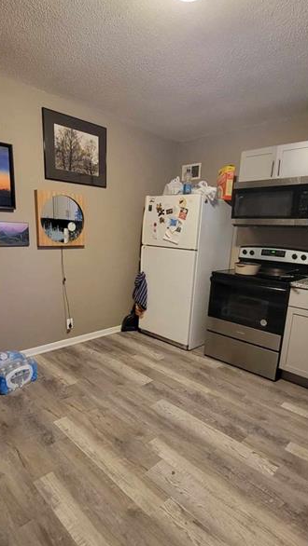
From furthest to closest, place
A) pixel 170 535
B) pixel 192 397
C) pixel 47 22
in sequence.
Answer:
pixel 192 397
pixel 47 22
pixel 170 535

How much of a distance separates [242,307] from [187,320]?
1.98 feet

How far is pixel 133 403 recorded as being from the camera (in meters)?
2.09

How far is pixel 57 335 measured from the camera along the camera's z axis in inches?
119

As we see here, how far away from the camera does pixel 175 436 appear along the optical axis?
1.76m

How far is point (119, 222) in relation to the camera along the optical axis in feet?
11.4

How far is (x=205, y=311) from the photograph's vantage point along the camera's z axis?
127 inches

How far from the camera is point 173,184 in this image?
3340 mm

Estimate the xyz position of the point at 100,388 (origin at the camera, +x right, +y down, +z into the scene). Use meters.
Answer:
(-0.43, 0.93, 2.28)

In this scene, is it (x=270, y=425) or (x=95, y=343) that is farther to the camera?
(x=95, y=343)

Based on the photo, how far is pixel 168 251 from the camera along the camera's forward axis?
127 inches

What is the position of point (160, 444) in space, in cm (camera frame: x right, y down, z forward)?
(4, 104, 169)

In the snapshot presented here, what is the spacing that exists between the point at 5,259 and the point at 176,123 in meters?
2.31

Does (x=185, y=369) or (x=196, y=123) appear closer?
(x=185, y=369)

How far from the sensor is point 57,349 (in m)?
2.98

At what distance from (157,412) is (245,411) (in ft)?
2.12

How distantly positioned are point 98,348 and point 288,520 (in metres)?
2.17

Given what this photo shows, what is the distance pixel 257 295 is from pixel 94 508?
203 centimetres

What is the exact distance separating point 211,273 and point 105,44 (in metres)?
2.09

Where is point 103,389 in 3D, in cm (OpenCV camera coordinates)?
(-41, 93, 227)

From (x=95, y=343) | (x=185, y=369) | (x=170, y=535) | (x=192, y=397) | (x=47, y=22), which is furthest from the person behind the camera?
(x=95, y=343)

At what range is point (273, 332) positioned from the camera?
255 centimetres
